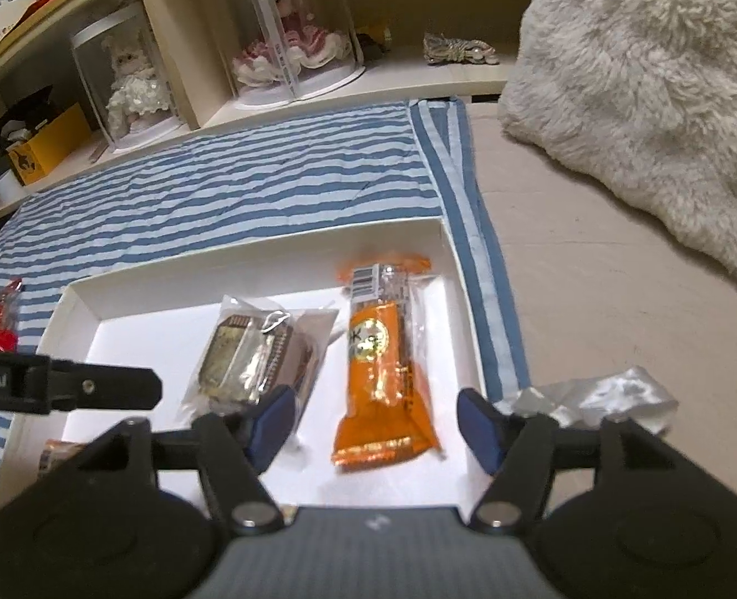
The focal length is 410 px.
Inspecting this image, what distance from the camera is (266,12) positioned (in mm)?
398

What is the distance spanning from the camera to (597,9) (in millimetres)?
225

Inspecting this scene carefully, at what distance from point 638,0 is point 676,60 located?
5.2 cm

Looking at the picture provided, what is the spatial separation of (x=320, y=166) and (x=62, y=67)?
0.846m

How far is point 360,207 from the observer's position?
331 millimetres

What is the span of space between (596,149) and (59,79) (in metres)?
1.088

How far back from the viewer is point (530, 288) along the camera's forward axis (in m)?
0.278

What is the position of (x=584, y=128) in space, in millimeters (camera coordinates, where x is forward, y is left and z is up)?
(295, -183, 146)

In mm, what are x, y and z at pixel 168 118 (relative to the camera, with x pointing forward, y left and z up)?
(530, 304, 273)

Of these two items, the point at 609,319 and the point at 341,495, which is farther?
the point at 609,319

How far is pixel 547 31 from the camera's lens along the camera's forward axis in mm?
283

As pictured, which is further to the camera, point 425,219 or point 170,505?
point 425,219

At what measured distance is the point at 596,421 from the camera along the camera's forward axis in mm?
195

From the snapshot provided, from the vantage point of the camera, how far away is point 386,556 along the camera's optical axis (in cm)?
4.9

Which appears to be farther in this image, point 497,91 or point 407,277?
point 497,91

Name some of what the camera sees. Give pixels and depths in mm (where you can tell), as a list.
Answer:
- orange snack bar (384, 362): 215 mm
- brown packet (58, 453)
- white shallow box (260, 259): 279 mm
- crumpled silver wrapper (594, 395): 205 mm
- fluffy cream cushion (672, 85): 205 mm
- red snack packet (3, 320)

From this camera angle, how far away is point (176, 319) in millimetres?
303

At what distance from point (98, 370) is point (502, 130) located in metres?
0.429
